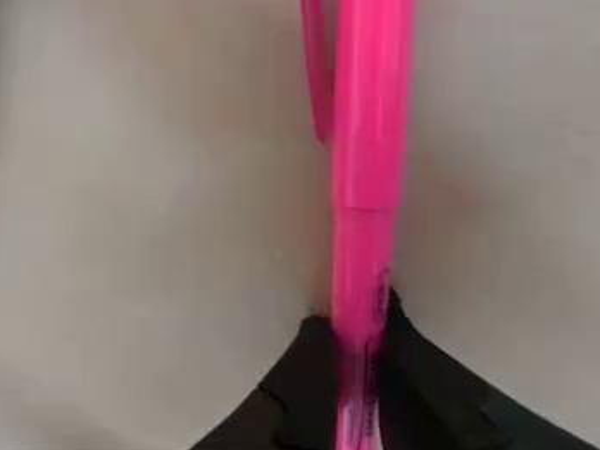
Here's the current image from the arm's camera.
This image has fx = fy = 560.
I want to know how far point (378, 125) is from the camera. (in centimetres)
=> 8.0
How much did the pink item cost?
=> Can't tell from the photo.
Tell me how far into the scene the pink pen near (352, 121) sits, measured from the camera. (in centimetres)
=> 8.1
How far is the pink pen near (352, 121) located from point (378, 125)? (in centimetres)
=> 0.4
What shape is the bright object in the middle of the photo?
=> It is long, thin and roughly cylindrical.
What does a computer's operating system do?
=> It manages the computer's hardware and lets other programs run.
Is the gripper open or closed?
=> The gripper looks closed, with its black fingers on either side of the pink object.
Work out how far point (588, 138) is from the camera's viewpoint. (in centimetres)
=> 8.0
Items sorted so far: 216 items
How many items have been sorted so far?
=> 216 items
